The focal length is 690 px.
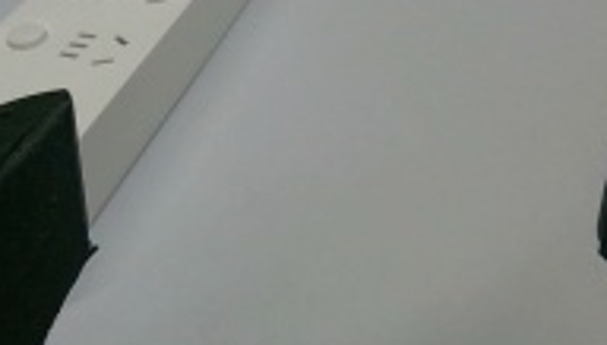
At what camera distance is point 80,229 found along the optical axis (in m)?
0.101

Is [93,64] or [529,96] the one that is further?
[529,96]

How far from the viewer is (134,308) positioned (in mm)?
207

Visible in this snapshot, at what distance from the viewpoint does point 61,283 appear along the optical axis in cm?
9.5

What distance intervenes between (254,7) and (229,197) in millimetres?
124

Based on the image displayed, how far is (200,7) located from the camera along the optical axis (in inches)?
10.96

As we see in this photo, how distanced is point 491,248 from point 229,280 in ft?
0.271

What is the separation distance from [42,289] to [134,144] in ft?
0.528

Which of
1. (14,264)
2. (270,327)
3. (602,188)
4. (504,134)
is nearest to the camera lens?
(14,264)

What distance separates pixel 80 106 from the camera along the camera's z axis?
225 mm

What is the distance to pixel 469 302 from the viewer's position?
202mm

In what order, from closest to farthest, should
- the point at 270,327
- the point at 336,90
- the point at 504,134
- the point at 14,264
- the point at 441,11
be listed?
the point at 14,264
the point at 270,327
the point at 504,134
the point at 336,90
the point at 441,11

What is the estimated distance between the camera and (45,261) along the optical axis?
91 mm

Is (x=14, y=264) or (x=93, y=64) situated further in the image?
(x=93, y=64)

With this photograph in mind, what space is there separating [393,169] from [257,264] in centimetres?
6.1

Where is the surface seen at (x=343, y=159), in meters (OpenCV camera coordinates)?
(0.014, -0.005, 0.249)

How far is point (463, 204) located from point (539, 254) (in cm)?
3.0

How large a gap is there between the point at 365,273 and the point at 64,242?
129 mm

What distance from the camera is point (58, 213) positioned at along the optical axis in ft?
0.309

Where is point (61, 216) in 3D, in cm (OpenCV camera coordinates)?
(-3.4, 0.6, 9.5)

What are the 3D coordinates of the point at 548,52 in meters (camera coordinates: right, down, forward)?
(0.103, -0.051, 0.290)

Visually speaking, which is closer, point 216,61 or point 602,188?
point 602,188

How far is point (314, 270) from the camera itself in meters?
0.214
